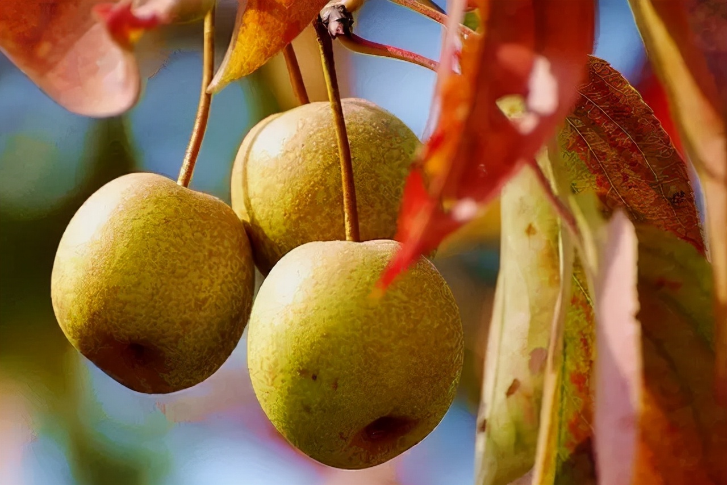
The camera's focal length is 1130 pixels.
What distance is there between the cluster of pear near (304, 305) and the yellow-green pear near (354, 351) (m)? Round it. Tell me briefly.

About 0.01 m apart.

What distance is there between the leaf near (627, 156) and pixel (71, 9) (m)? Round it. Tell me briefly.

About 0.08 m apart.

What distance is there between pixel (700, 387) and pixel (518, 278) (m)? Round it. Tell me briefly.

About 0.04 m apart.

What's the camera's distance to the yellow-green pear near (354, 351) (m)? Round it. Tell me briefly.

Around 0.15 m.

Let me know the depth of the cluster of pear near (304, 305). Give it in m. Round it. Tell me briefly.

Looks like 0.15 m.

